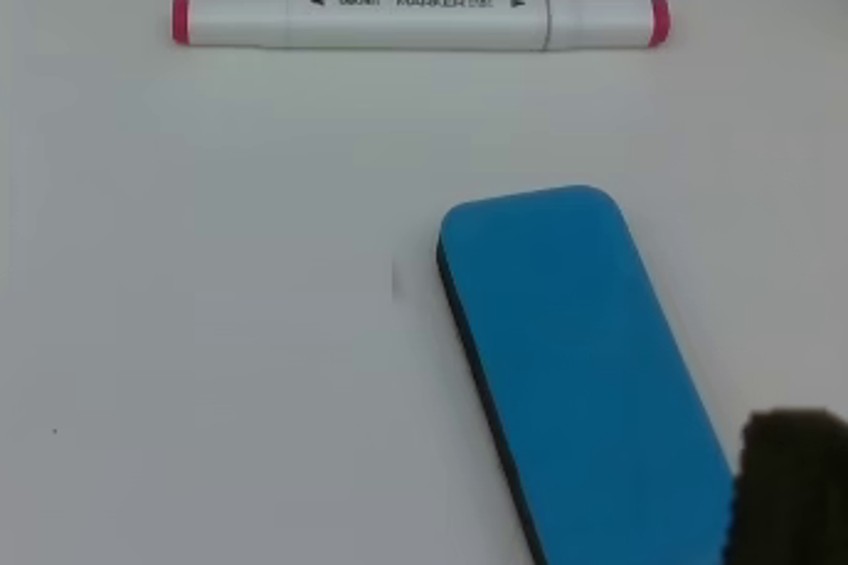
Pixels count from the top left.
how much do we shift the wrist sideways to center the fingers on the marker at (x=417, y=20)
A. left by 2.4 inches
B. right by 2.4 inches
B
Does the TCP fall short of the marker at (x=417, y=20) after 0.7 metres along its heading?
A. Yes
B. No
B
